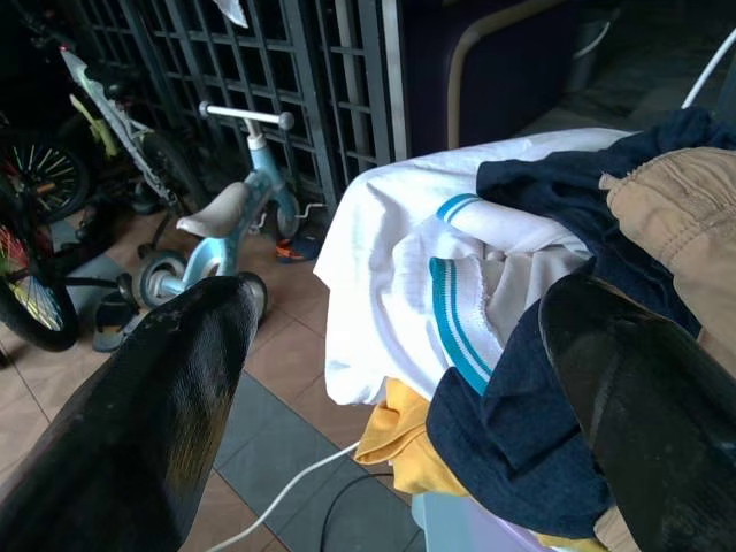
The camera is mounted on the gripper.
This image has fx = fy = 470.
Of the navy garment @ column 518, row 415 and the spot at column 245, row 211, is the latter farther from the camera? Reply YES or NO.
YES
Does the camera see the white cloth @ column 391, row 254 at a greater distance than the spot at column 462, row 219? Reply YES or NO.
YES
How much further from the lens than the spot at column 725, row 374 is the spot at column 396, row 204? [millimeters] Digits only.
356
For this image, determine the depth of the spot at column 145, row 168. [millimeters] Digits only.
1364
Please identify which of the spot at column 692, row 230 and the spot at column 31, row 221 is nearest the camera.
spot at column 692, row 230
